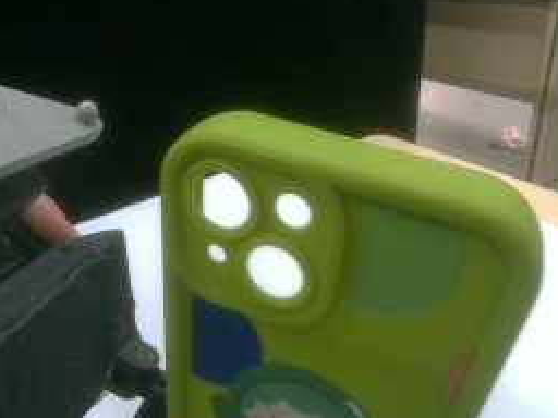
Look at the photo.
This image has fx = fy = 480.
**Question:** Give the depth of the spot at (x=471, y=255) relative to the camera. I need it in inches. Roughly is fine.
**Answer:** About 3 in

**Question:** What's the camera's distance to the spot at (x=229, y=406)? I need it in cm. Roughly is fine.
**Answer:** About 12 cm

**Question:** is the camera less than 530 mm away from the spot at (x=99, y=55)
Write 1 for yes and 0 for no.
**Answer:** 0

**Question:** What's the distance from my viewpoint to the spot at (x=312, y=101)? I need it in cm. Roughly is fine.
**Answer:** About 152 cm

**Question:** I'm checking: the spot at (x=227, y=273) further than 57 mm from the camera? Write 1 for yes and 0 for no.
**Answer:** 1

